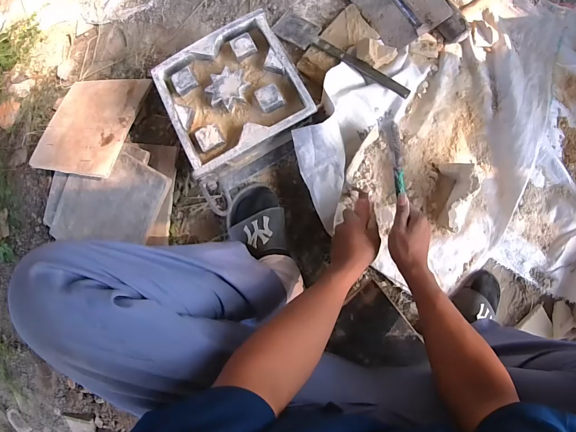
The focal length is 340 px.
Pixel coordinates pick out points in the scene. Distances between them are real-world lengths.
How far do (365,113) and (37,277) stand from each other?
23.75 inches

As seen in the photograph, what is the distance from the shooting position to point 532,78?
0.60m

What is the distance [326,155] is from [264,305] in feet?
0.89

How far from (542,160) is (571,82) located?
26.5 cm

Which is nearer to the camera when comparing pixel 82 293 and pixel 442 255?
pixel 82 293

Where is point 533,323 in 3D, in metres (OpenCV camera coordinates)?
(0.569, 0.266, 0.620)

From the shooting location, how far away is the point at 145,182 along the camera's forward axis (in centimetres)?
62.7

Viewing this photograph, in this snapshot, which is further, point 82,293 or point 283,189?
point 283,189

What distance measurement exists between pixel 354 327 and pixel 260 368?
0.25 meters

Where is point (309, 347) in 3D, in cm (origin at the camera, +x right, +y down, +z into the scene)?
(2.3, 15.8, 38.8)

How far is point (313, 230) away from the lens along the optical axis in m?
0.67

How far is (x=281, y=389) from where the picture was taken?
33.5 cm

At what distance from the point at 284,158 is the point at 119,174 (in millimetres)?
344

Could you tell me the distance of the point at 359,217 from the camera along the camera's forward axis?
582 millimetres

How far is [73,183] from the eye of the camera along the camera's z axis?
0.64 meters

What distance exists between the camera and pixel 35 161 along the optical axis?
1.951ft

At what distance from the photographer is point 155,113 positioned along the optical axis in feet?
2.29

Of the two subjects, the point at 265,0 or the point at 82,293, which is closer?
the point at 82,293

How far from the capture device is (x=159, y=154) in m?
0.67

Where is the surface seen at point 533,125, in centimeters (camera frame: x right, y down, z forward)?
(54.0, -19.7, 59.1)

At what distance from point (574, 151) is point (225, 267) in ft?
2.72
